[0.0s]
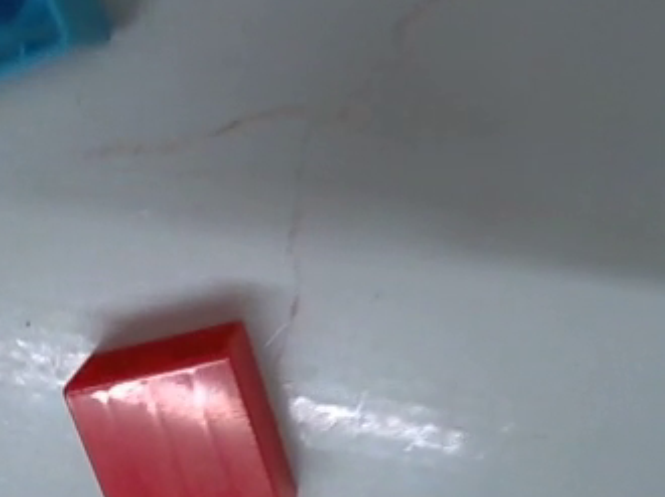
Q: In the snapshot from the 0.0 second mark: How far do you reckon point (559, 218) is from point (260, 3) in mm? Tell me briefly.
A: Roughly 61 millimetres in a straight line.
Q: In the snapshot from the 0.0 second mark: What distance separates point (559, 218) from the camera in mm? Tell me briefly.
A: Roughly 137 millimetres from the viewpoint.
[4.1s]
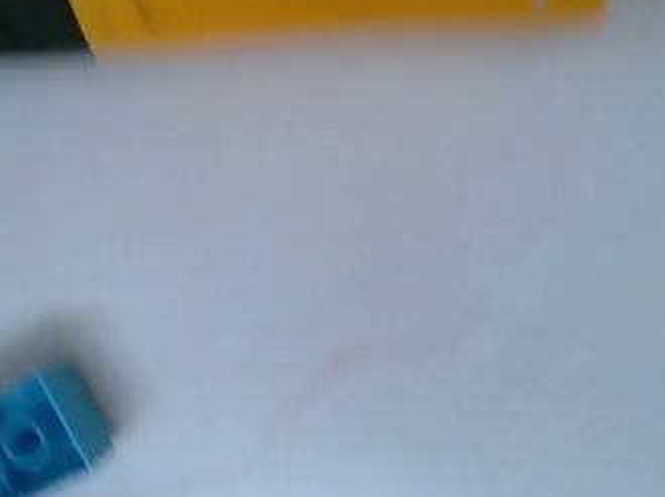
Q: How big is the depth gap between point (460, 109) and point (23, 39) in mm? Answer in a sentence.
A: Point (460, 109) sits 30 millimetres further back.
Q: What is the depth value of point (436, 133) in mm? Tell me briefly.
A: 220 millimetres or so.
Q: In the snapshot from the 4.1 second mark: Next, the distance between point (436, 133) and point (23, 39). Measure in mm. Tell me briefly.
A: 110 millimetres or so.
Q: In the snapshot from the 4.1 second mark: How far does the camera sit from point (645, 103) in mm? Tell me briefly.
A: Maybe 217 millimetres.
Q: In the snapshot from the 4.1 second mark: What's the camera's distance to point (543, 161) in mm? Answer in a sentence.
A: Point (543, 161) sits about 219 millimetres away.
